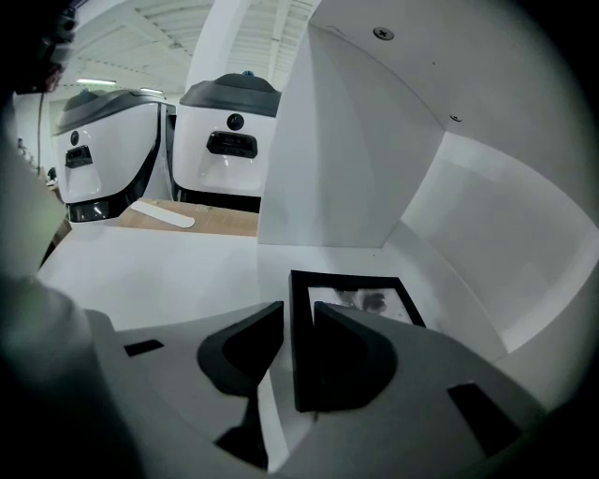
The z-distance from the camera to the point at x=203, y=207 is 0.344 m.
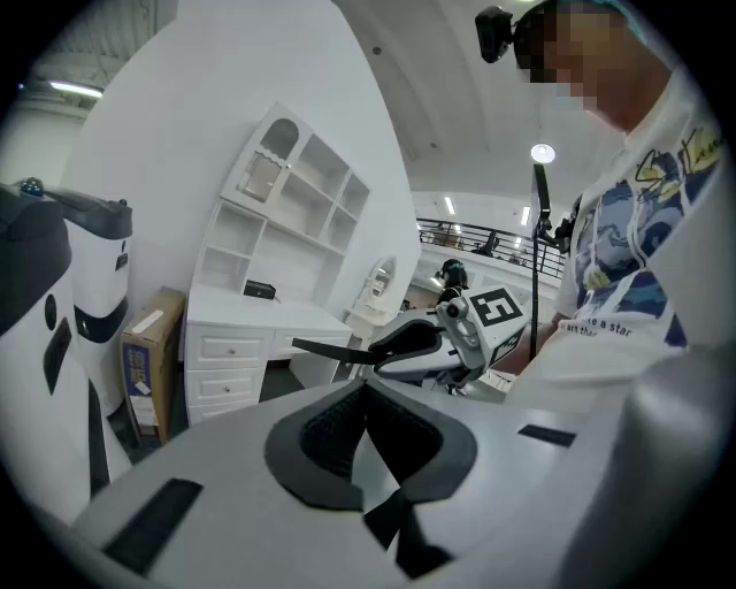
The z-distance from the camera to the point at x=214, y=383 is 0.588 m.
